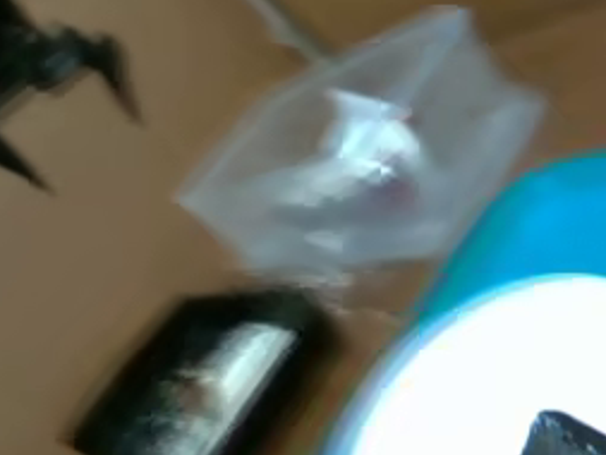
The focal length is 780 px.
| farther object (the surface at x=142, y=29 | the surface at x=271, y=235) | surface at x=142, y=29 |
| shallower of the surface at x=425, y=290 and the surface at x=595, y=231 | surface at x=595, y=231 |
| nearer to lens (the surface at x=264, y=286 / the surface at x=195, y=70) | surface at x=264, y=286 |
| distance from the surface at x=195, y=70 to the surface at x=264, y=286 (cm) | 34.6 |
